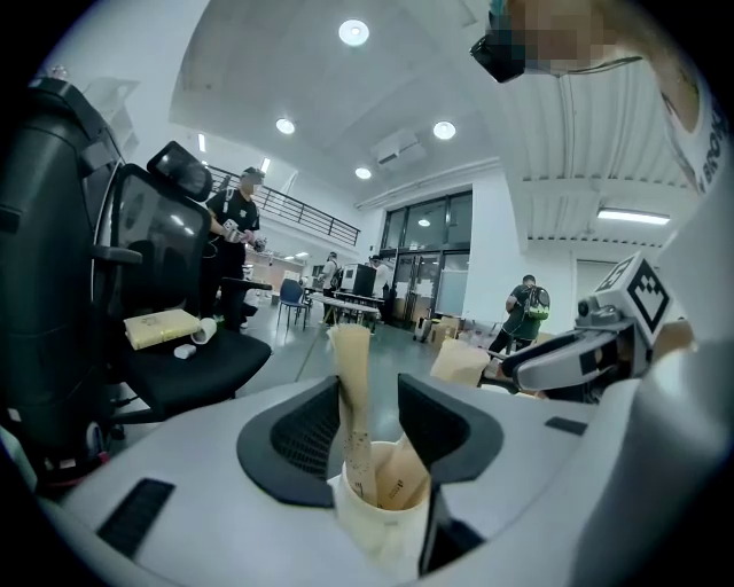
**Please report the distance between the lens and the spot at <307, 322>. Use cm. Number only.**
330

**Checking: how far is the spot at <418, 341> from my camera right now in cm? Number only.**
371

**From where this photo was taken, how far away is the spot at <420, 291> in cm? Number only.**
494

